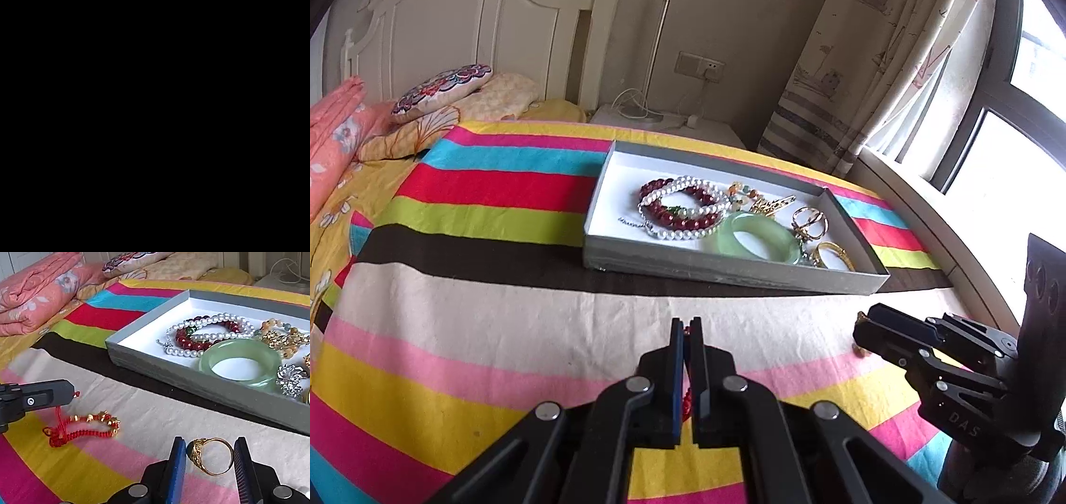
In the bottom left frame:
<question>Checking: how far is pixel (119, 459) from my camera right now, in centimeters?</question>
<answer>18.6 centimeters</answer>
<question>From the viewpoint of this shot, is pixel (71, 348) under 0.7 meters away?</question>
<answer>Yes</answer>
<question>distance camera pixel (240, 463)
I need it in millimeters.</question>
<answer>91 millimeters</answer>
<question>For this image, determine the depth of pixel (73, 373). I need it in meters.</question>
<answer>0.302 meters</answer>
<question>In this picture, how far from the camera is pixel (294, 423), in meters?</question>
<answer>0.158 meters</answer>
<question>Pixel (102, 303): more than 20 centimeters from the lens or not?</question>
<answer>Yes</answer>
